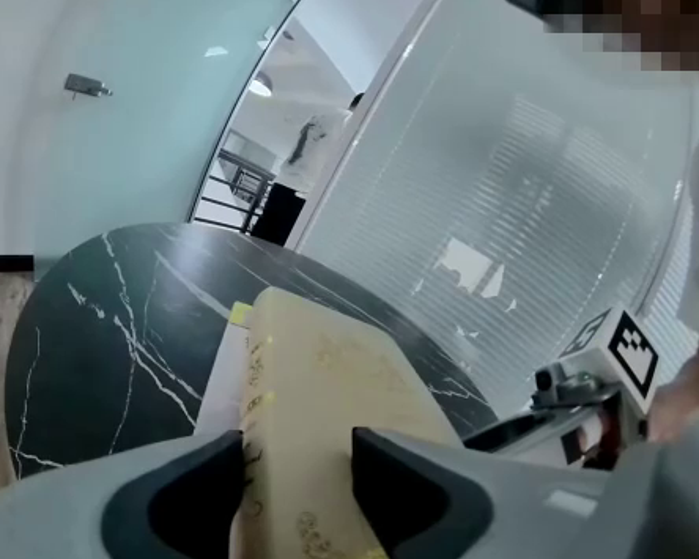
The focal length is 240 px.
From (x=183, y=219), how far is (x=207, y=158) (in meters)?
0.42

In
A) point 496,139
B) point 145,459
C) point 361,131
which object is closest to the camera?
point 145,459

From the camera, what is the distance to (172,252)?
0.32 m

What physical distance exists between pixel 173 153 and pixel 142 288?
4.343 feet

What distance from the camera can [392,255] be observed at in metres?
0.84

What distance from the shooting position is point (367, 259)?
0.87m

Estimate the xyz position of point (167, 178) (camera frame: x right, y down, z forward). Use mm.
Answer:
(-1006, -629, 1103)

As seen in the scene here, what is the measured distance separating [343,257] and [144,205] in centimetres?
119.6

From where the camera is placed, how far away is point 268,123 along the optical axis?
7.260 feet

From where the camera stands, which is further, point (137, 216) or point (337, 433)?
point (137, 216)

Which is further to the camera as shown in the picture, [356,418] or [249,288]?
[249,288]

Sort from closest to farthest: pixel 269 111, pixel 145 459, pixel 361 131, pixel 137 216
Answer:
pixel 145 459, pixel 361 131, pixel 137 216, pixel 269 111

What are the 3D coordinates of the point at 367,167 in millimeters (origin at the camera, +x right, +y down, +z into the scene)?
(76, -425, 897)

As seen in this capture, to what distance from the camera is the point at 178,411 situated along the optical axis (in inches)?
5.01

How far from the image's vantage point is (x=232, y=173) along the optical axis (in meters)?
1.70

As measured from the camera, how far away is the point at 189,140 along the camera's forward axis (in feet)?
3.59

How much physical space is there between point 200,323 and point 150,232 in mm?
271

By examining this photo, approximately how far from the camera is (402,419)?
0.13 meters

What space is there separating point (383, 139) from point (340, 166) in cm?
19.0

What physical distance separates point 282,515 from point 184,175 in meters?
1.64

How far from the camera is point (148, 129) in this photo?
0.87 metres

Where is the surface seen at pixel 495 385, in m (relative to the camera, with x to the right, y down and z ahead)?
(0.469, 0.310, 0.667)

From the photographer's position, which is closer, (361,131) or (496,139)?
(496,139)
